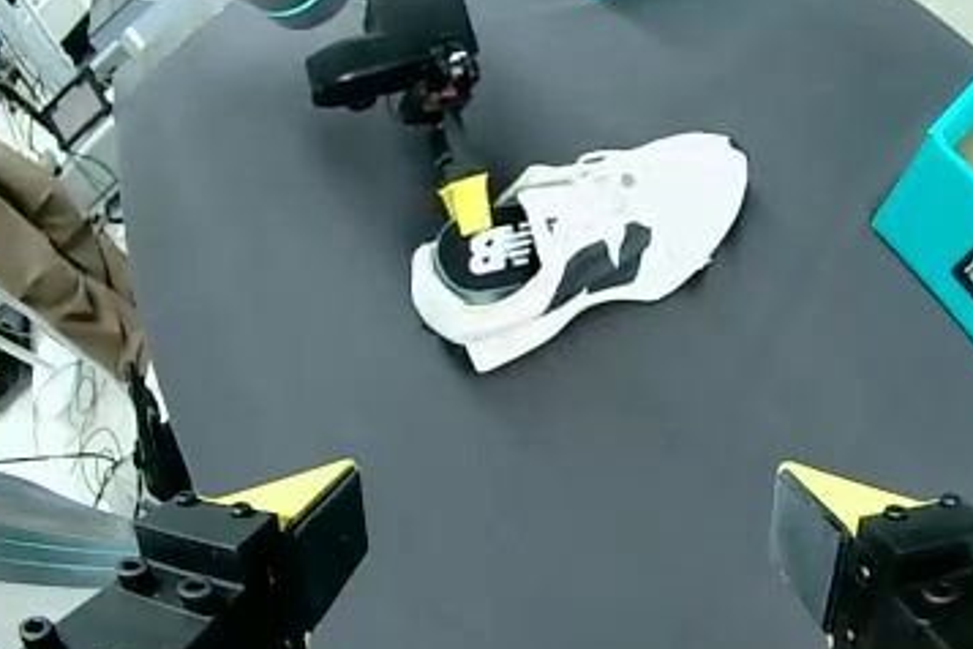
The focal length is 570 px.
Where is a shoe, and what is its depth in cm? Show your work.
Location: (611, 227)
Edges: (553, 166), (609, 300)
Apparent span = √((609 − 553)² + (300 − 166)²) = 145 px
Real span ≈ 10.9 cm
Depth = focal length × real span / apparent span = 570 × 10.9 / 145 = 42.8 cm
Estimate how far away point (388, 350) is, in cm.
47.9
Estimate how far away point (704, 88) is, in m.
0.548
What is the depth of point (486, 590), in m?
0.388
